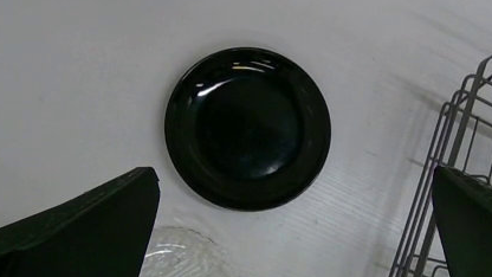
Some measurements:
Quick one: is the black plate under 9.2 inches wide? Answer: yes
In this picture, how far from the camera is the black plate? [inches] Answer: around 16.8 inches
